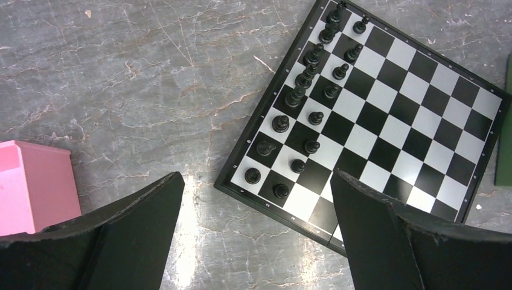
[request] To drag the board at (x=407, y=129) away from the centre of the photo, which way should it be pulled, right or left?
[reply] Right
[request] Which half of the picture (left or right) would you mask so that the part of the pink box at (x=40, y=205) stays visible?
[reply] Right
